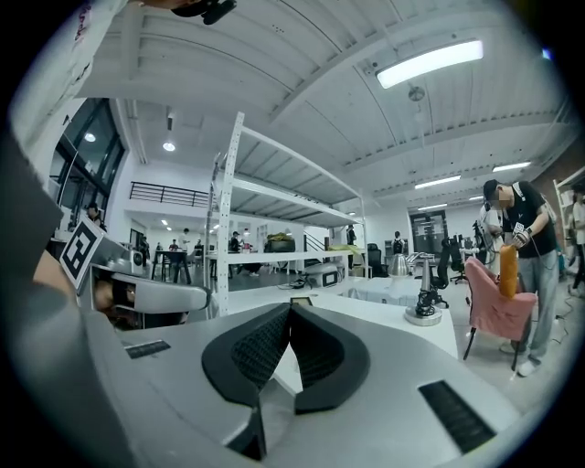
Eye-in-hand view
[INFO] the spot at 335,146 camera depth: 2.2 metres.
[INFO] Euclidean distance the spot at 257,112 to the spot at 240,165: 1.1 metres.
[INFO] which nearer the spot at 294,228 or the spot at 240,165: The spot at 240,165.
